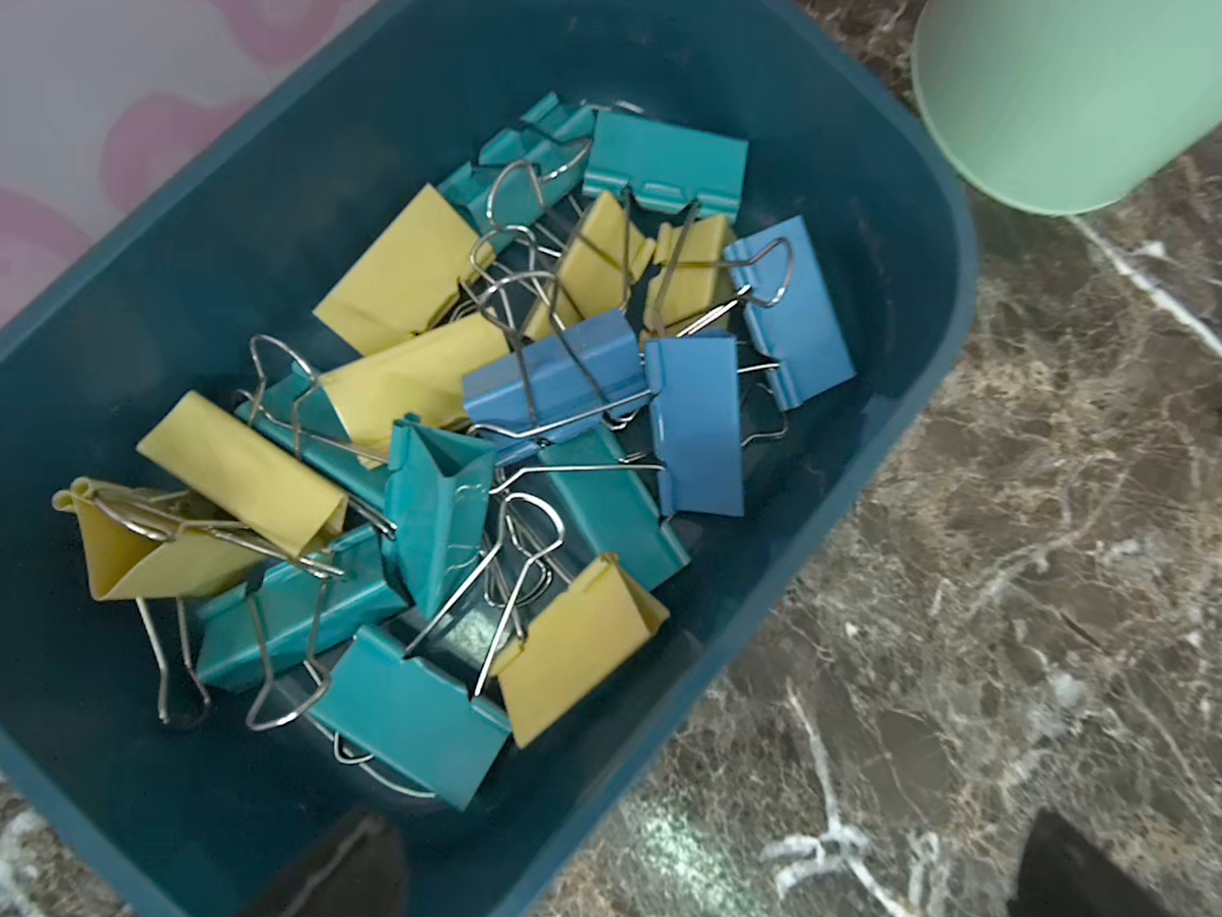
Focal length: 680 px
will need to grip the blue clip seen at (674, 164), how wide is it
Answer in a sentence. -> A gripper closing on the blue clip seen at (674, 164) needs an opening of about 2.9cm.
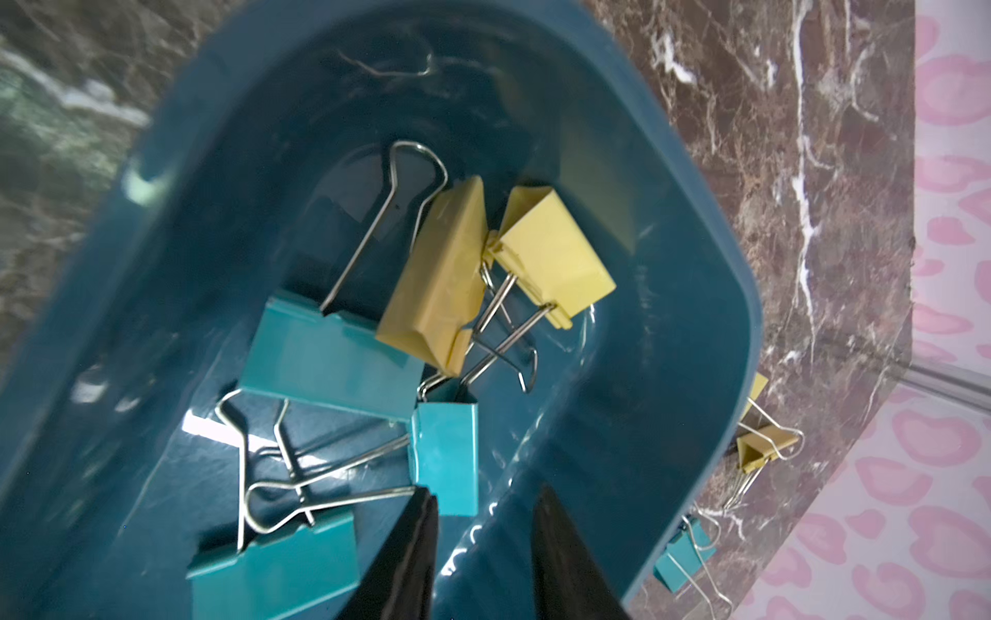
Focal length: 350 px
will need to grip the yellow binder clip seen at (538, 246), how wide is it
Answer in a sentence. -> A gripper closing on the yellow binder clip seen at (538, 246) needs an opening of about 2.5cm.
